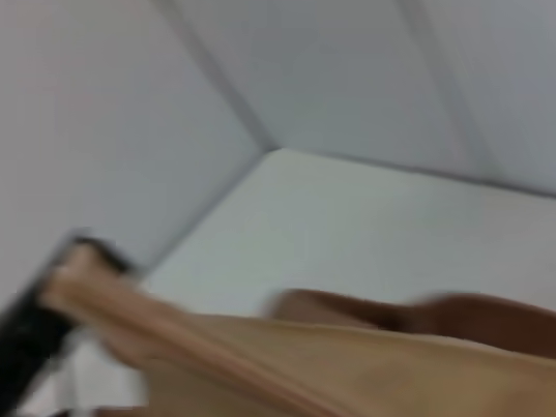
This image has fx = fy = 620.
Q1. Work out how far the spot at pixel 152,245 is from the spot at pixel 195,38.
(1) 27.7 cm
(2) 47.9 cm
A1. 1

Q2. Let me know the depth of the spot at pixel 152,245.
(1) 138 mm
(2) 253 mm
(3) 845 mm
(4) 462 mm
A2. 3

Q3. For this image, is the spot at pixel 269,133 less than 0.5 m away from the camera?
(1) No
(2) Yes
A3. 1

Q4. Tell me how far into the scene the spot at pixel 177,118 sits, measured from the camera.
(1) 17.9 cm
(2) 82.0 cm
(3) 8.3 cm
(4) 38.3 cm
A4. 2

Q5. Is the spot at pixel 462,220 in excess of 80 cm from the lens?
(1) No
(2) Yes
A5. 1

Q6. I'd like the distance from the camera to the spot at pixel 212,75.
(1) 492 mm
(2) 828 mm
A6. 2

